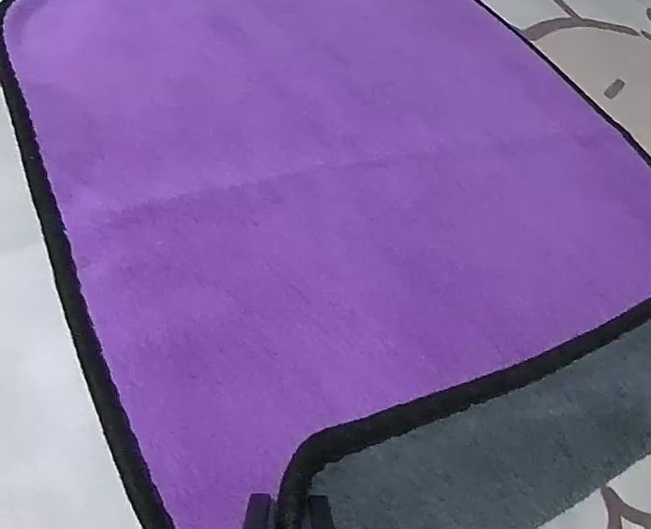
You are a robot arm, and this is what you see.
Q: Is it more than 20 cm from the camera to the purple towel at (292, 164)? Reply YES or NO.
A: YES.
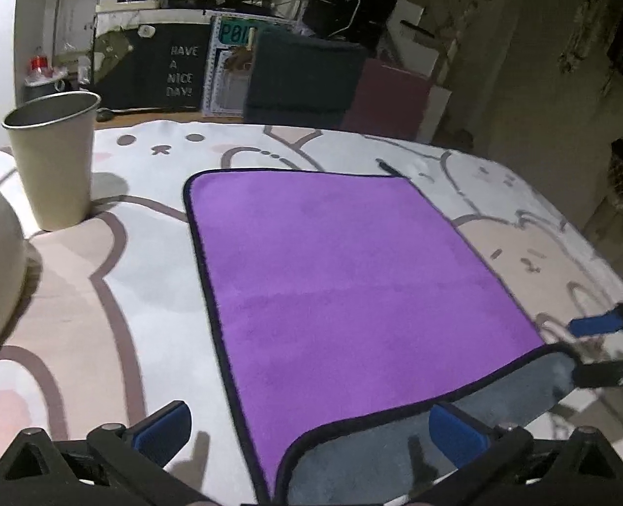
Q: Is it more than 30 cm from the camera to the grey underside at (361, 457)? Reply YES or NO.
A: NO.
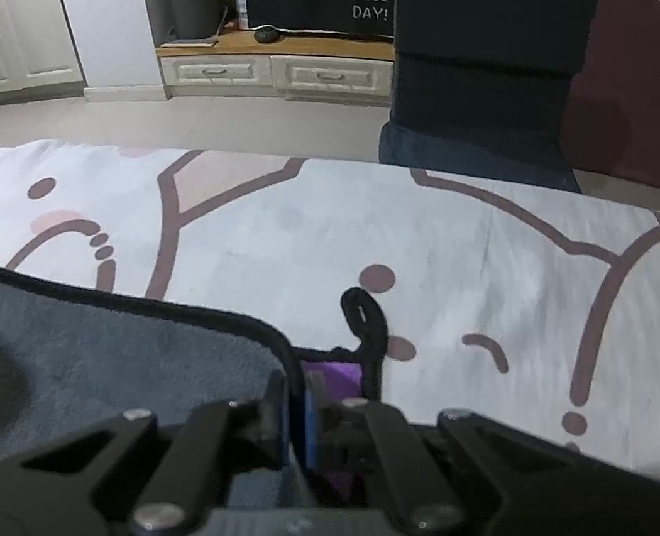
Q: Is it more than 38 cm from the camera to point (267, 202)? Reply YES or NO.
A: NO.
